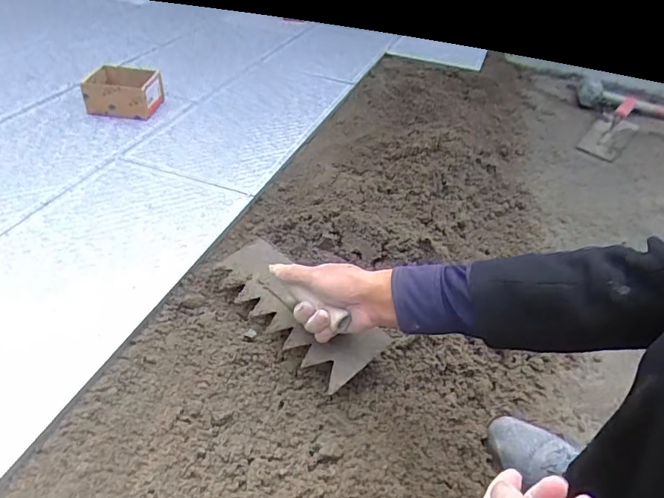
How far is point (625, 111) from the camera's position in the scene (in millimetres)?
1423

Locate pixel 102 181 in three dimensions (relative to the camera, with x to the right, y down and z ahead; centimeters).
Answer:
(-41.9, -12.3, 89.0)

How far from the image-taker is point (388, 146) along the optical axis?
3.673 feet

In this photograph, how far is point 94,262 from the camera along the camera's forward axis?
732 millimetres

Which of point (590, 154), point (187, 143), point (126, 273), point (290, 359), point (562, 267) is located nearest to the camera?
point (562, 267)

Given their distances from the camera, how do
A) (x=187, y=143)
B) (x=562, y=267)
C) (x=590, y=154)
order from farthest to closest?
(x=590, y=154) → (x=187, y=143) → (x=562, y=267)

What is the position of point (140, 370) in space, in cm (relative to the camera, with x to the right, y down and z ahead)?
(-24.0, 15.2, 60.9)

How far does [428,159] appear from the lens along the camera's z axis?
1.023 metres

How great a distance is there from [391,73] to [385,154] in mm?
406

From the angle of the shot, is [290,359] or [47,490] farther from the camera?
[290,359]

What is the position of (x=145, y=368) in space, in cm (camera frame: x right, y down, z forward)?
(-23.5, 15.0, 61.3)

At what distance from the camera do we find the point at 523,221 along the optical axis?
1.086 meters

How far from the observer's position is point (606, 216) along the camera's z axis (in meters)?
1.119

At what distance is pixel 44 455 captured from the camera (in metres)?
0.522

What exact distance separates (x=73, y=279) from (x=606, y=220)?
1.088 meters

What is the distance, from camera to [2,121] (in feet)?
3.345

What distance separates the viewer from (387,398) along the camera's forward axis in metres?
0.615

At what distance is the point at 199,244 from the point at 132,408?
301mm

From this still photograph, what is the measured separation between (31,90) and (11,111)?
115 mm

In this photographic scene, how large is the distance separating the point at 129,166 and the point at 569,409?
87.6cm

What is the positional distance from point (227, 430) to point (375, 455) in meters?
0.170

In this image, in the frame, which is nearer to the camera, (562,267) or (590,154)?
(562,267)

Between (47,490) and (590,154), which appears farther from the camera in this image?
(590,154)
